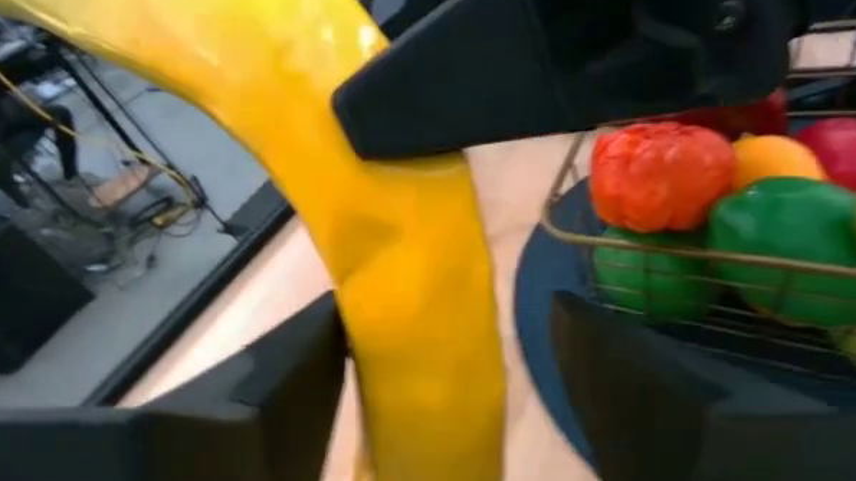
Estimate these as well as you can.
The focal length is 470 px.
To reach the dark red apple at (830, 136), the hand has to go right.
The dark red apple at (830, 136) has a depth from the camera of 29.0 centimeters.
